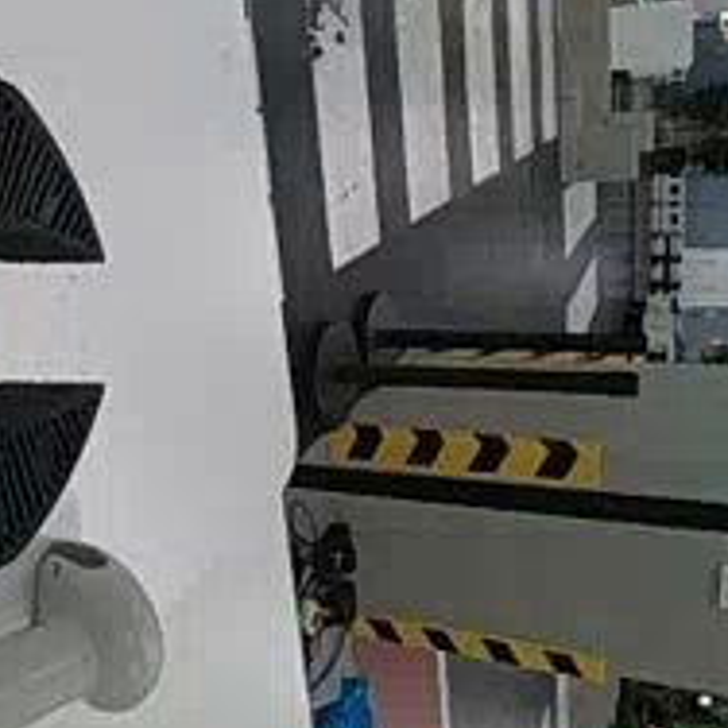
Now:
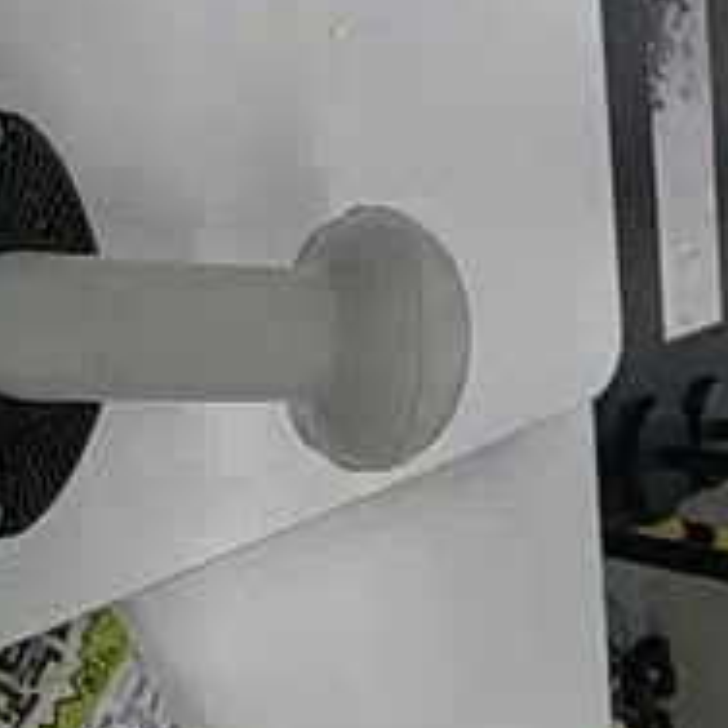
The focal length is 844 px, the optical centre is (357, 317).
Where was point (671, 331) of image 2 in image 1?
[338, 260]
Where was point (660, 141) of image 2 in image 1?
[321, 87]
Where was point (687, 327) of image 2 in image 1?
[351, 253]
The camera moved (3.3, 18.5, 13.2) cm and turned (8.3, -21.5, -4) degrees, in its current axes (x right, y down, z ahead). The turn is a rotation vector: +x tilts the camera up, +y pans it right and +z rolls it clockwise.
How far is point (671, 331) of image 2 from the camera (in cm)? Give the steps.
Match in image 1: (338, 260)
Lens distortion: small
Without the rotation = (338, 260) rotated by (-8.3, 21.5, 4) degrees = (668, 395)
Parallax in y = 395 - 331 = 64 px
Pixels from centre = 395 - 317 = 78 px
Depth = (focal length × move down - pixels from centre × move ahead) / parallax = (844 × 18.5 - 78 × 13.2) / 64 = (15614 - 1029.6) / 64 = 14584.4 / 64 = 227.9 cm
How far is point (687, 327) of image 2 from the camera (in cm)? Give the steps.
Match in image 1: (351, 253)
Lens distortion: small
Without the rotation = (351, 253) rotated by (-8.3, 21.5, 4) degrees = (683, 388)
Parallax in y = 388 - 327 = 61 px
Pixels from centre = 388 - 317 = 71 px
Depth = (focal length × move down - pixels from centre × move ahead) / parallax = (844 × 18.5 - 71 × 13.2) / 61 = (15614 - 937.2) / 61 = 14676.8 / 61 = 240.6 cm
